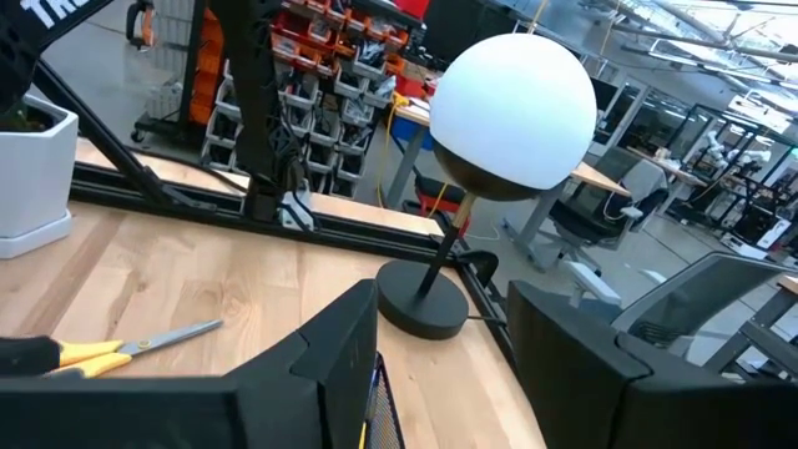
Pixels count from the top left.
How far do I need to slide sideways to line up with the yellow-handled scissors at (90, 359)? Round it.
left by 11 inches
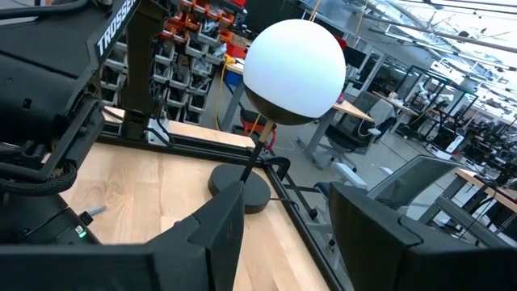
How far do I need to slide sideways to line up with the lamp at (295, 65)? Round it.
right by 2 inches
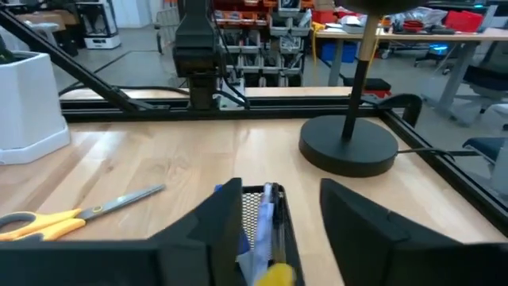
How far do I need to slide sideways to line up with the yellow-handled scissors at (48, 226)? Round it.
left by 9 inches
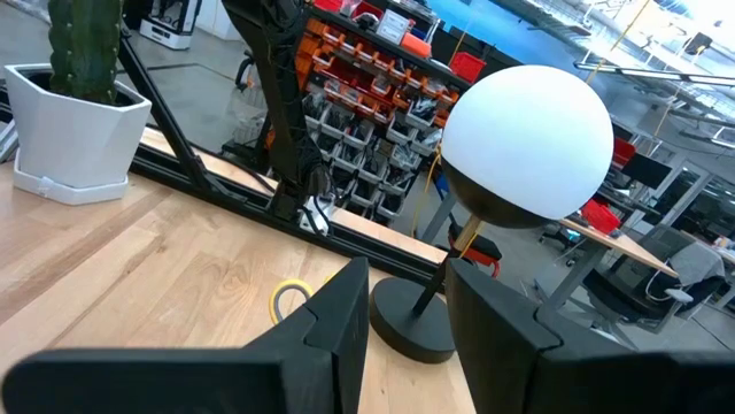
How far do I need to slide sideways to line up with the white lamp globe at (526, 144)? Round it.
right by 6 inches
